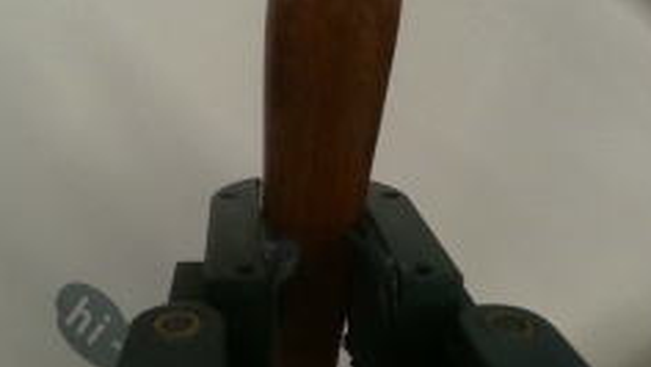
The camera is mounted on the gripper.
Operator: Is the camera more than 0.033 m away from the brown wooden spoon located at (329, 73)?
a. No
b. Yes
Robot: b
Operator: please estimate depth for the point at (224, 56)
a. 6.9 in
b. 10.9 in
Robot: a
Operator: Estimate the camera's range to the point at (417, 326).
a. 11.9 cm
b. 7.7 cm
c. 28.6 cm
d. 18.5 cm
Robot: b
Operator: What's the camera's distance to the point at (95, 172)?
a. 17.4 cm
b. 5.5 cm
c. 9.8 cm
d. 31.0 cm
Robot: a
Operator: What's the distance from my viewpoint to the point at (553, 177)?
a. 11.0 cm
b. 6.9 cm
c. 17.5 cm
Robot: c
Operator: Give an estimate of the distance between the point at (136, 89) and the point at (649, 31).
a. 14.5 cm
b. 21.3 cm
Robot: a
